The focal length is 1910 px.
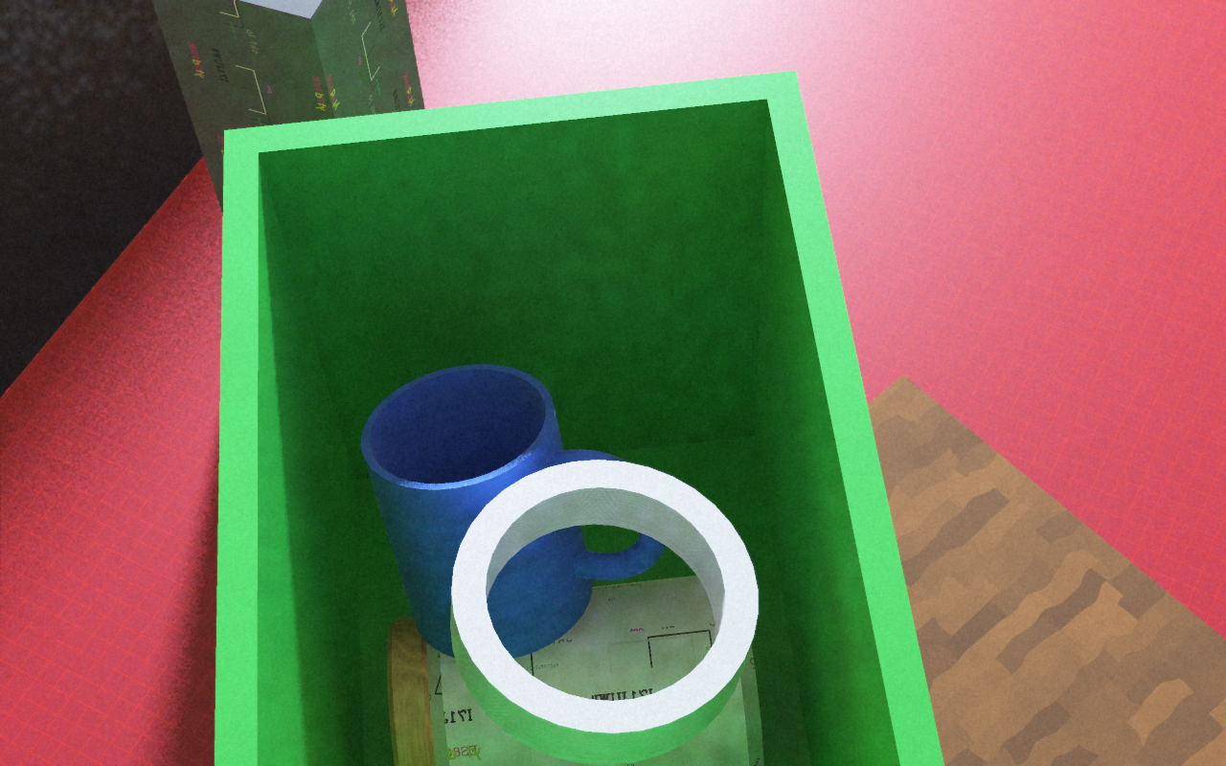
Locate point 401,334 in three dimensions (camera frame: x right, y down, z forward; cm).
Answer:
(-8.3, -1.9, 75.3)

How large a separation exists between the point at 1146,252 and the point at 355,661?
41.1 cm

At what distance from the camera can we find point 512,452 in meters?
0.70

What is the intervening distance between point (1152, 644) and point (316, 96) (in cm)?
40.4

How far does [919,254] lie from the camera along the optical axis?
89.8cm

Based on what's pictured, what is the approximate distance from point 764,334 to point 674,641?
0.14 meters

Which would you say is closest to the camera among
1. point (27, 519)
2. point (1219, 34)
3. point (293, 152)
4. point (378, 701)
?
point (293, 152)

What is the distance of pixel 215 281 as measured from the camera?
906 mm

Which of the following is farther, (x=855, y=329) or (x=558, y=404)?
(x=855, y=329)

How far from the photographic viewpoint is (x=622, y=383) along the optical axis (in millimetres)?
797

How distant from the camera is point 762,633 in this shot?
0.79m

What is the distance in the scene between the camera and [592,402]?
807 millimetres

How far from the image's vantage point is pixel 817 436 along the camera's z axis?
0.62 metres

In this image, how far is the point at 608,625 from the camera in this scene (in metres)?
0.70

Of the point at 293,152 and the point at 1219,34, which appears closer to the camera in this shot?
the point at 293,152

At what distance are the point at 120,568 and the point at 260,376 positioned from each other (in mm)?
248

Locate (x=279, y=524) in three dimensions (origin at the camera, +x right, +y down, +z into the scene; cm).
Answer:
(-10.7, 4.5, 61.6)

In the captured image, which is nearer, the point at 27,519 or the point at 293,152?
the point at 293,152

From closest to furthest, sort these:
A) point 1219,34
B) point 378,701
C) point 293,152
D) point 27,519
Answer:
point 293,152 → point 378,701 → point 27,519 → point 1219,34

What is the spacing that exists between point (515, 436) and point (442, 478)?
0.03 meters

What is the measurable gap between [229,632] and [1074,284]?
1.565ft

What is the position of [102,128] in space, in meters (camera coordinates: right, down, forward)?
(-0.312, -0.156, 1.173)

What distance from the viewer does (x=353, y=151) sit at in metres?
0.66
